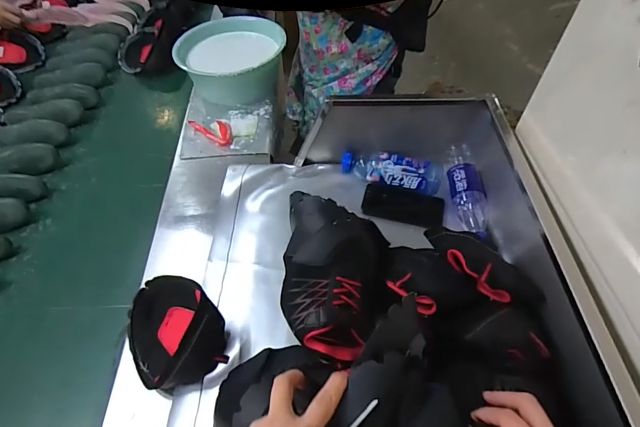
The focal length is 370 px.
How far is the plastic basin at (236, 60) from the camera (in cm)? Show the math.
Edges: (172, 47), (284, 47)
Real size ≈ 31.3 cm
Apparent size = 284 - 172 = 112 px
Distance = focal length · real size / apparent size = 370 · 31.3 / 112 = 103.4 cm
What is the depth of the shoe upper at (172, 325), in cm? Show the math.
Edges: (172, 275), (172, 389)
Real size ≈ 18.6 cm
Apparent size = 389 - 275 = 114 px
Distance = focal length · real size / apparent size = 370 · 18.6 / 114 = 60.4 cm
